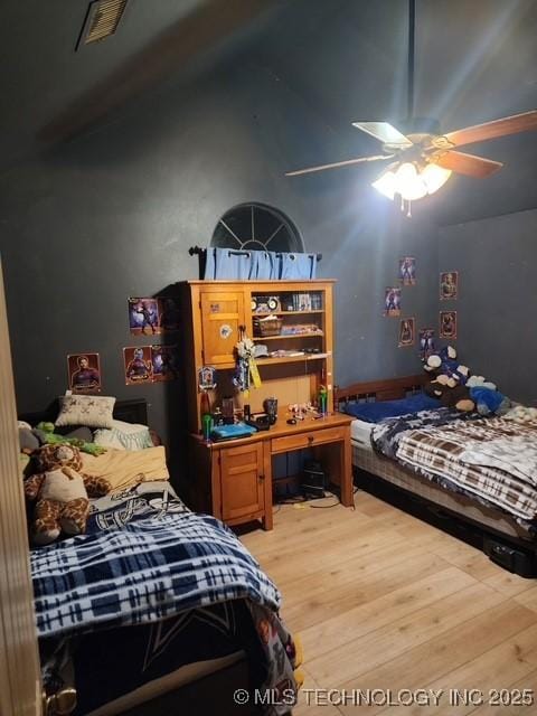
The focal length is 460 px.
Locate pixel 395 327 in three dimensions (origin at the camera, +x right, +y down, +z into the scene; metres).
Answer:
(1.27, -0.31, 4.56)

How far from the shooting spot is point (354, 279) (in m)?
4.25

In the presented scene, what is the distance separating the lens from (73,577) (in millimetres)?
1342

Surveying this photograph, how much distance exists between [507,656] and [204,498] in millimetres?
1984

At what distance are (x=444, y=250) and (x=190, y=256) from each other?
2.75 meters

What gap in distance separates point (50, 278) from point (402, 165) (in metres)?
2.29

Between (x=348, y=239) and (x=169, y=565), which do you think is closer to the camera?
(x=169, y=565)

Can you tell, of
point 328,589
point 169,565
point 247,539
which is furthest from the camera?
point 247,539

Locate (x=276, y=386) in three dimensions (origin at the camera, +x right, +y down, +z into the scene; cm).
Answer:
(7, 24, 385)

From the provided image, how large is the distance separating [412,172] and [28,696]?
7.61 feet

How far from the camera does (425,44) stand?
2.65 m

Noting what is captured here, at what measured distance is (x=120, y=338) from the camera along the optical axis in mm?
3295

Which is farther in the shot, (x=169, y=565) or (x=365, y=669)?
(x=365, y=669)

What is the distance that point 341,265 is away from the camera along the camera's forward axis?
416 centimetres

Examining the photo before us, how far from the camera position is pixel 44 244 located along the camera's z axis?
118 inches

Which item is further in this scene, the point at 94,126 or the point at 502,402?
the point at 502,402

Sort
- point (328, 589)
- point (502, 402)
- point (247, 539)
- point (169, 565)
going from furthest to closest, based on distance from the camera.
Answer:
1. point (502, 402)
2. point (247, 539)
3. point (328, 589)
4. point (169, 565)

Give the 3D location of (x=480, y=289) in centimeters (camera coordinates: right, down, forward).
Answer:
(208, -68, 447)

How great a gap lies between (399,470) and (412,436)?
0.30 m

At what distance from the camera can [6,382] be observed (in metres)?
0.60

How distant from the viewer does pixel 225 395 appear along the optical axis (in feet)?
11.8

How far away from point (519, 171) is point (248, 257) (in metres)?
2.22

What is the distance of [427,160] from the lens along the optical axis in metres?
2.15
